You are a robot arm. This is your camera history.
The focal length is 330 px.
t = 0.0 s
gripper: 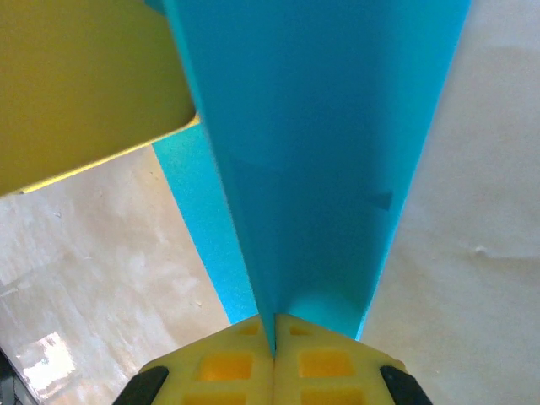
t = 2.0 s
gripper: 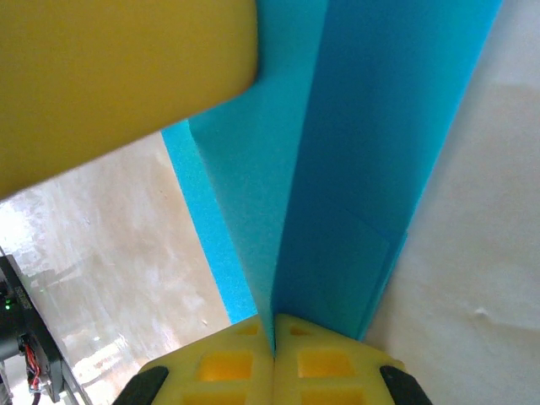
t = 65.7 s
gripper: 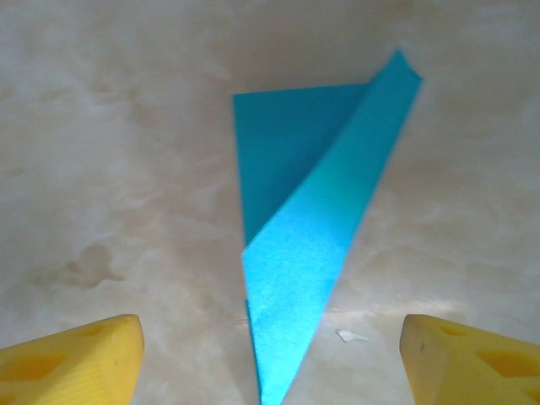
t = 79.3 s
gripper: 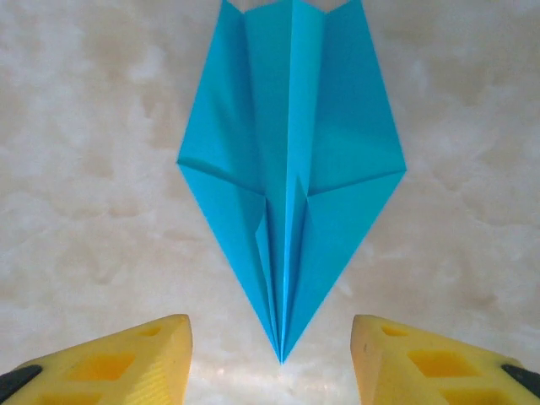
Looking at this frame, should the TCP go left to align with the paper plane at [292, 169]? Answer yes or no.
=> No
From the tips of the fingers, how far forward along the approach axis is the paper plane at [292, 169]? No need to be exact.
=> 10 cm
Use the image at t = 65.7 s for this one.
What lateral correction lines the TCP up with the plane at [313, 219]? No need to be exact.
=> 2 cm right
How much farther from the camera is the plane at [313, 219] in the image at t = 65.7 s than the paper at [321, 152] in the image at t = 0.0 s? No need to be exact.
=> 7 cm
